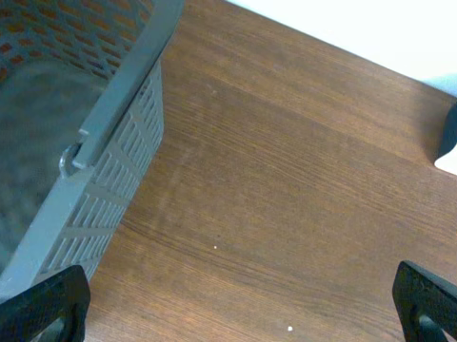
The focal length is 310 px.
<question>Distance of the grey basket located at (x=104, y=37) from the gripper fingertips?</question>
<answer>Around 376 mm</answer>
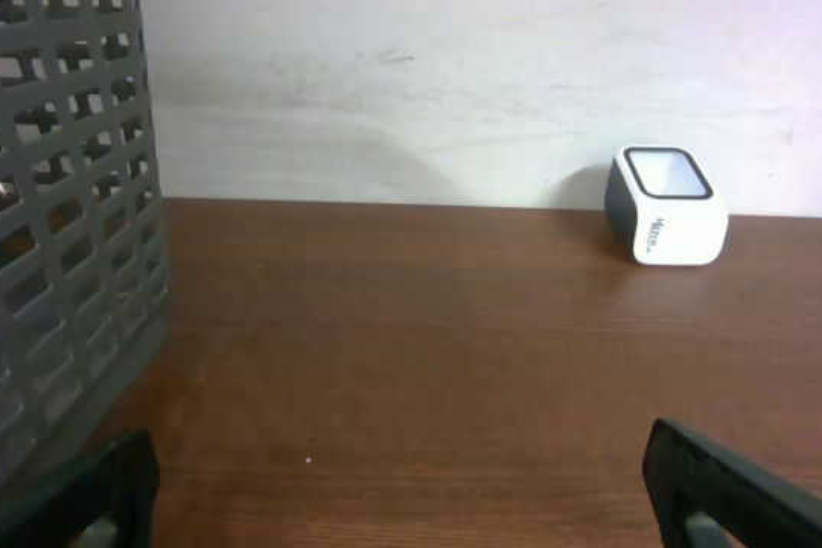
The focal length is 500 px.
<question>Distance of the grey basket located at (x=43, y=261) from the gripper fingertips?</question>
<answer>Around 230 mm</answer>
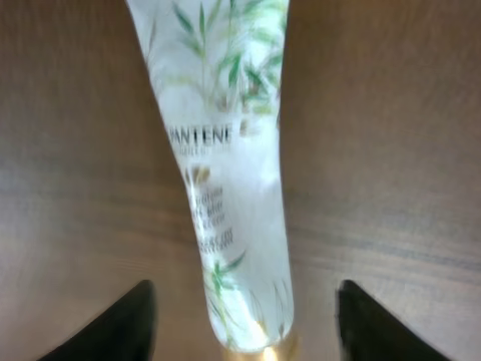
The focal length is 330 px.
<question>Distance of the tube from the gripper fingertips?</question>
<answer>Around 82 mm</answer>
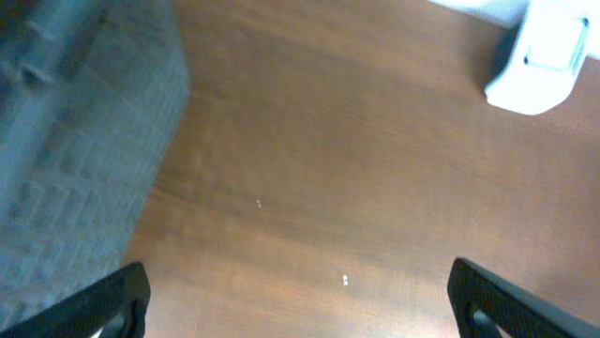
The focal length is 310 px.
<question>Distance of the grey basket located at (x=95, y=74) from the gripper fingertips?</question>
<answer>Around 194 mm</answer>
